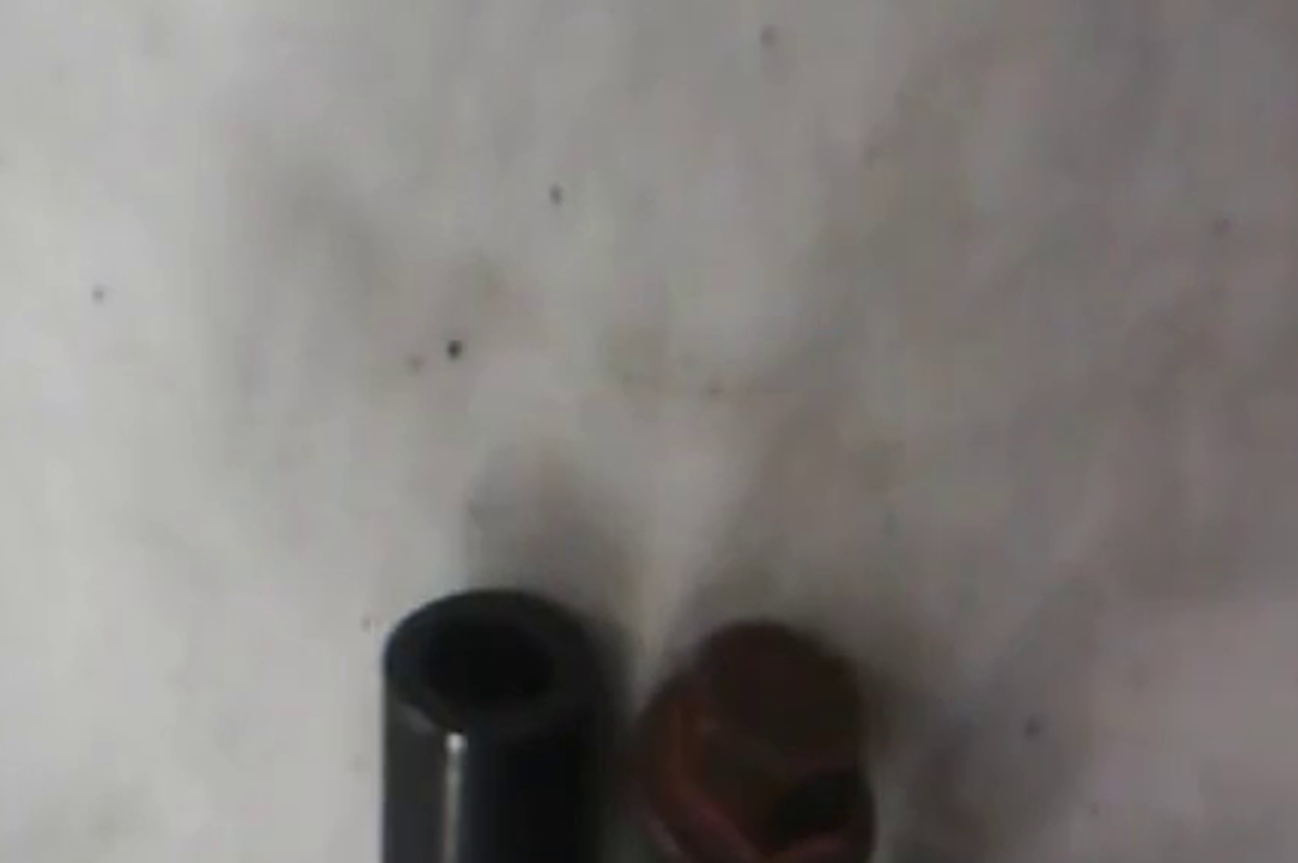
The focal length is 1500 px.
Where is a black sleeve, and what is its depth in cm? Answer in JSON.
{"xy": [490, 794], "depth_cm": 9.6}
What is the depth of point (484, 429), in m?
0.105
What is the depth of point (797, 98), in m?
0.093
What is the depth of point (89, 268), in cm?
10.7
